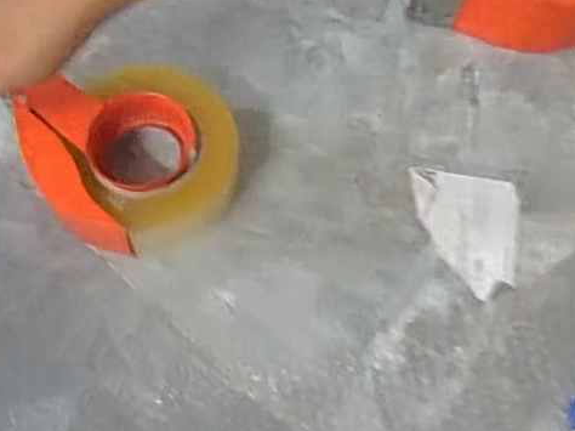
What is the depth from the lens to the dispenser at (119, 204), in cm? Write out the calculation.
Edges: (20, 154), (241, 154)
Real span across the line of sight ≈ 16.4 cm
Apparent span = 241 - 20 = 221 px
Focal length ≈ 710 px
Distance = focal length × real span / apparent span = 710 × 16.4 / 221 = 52.7 cm
